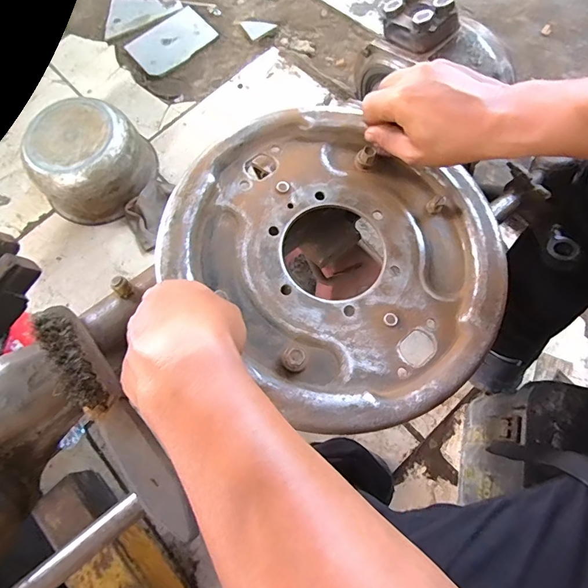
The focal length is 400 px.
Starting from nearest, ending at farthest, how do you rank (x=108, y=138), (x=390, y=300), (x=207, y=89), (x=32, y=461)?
(x=390, y=300)
(x=32, y=461)
(x=108, y=138)
(x=207, y=89)

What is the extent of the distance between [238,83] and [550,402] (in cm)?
82.6

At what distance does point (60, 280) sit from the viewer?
755 millimetres

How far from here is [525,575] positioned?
0.23 m

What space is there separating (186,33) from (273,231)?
2.603ft

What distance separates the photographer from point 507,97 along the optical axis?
29.4cm

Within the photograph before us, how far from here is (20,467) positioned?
38.6cm

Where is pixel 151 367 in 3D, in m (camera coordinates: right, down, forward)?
(-0.067, 0.035, 0.192)

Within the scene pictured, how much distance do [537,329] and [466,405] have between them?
0.20 meters

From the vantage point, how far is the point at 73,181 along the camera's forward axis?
693 mm

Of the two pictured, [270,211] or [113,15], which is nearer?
[270,211]

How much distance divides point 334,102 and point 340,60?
0.11 metres

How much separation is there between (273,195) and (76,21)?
0.91 meters

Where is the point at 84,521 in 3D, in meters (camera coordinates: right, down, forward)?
(-0.251, 0.272, 0.485)

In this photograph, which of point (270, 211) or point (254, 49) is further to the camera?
point (254, 49)

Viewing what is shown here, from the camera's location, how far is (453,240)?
37.7 centimetres

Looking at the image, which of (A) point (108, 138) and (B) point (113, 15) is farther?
(B) point (113, 15)

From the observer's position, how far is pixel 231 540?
0.17 metres

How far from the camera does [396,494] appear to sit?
2.040 feet

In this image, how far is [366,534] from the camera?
0.554ft

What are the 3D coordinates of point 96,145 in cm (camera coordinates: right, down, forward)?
(-34.3, -25.8, 70.3)

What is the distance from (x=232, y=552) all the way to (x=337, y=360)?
0.19 meters

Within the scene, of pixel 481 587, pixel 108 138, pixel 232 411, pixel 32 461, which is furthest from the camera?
pixel 108 138
